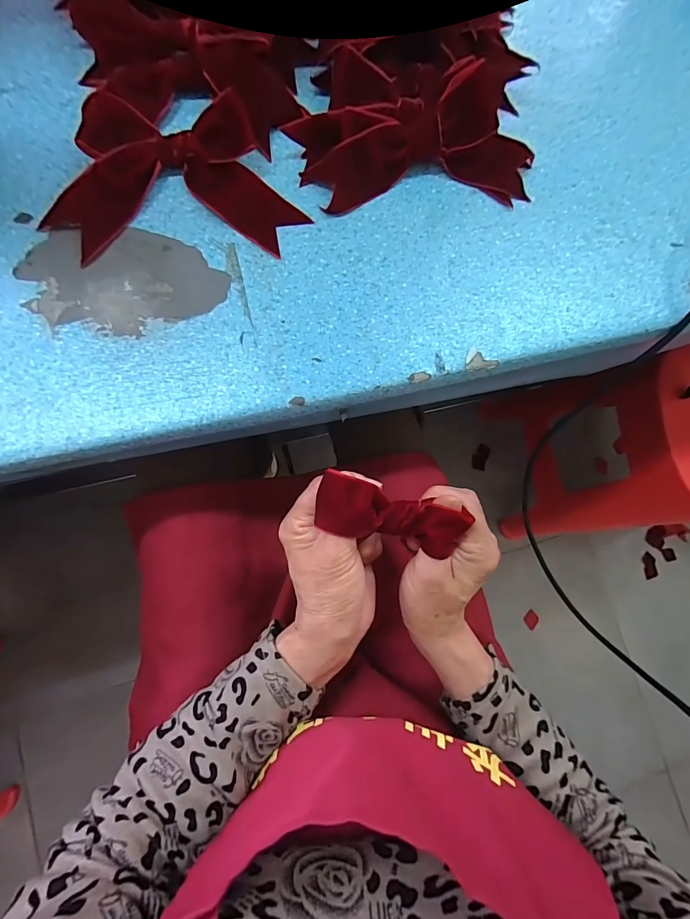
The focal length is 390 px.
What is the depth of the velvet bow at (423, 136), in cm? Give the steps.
Edge pixels: (300, 184), (499, 109)
Real span ≈ 14.8 cm
Span in the image = √((499 − 300)² + (184 − 109)²) = 213 px
Distance from the camera = focal length × real span ÷ span in the image = 390 × 14.8 ÷ 213 = 27.1 cm
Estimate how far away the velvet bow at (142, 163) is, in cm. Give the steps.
Edge pixels: (39, 228), (303, 213)
Real span ≈ 17.3 cm
Span in the image = √((303 − 39)² + (228 − 213)²) = 264 px
Distance from the camera = focal length × real span ÷ span in the image = 390 × 17.3 ÷ 264 = 25.6 cm
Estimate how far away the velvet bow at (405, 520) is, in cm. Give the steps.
Edge pixels: (316, 493), (461, 540)
Real span ≈ 9.7 cm
Span in the image = √((461 − 316)² + (540 − 493)²) = 152 px
Distance from the camera = focal length × real span ÷ span in the image = 390 × 9.7 ÷ 152 = 24.9 cm
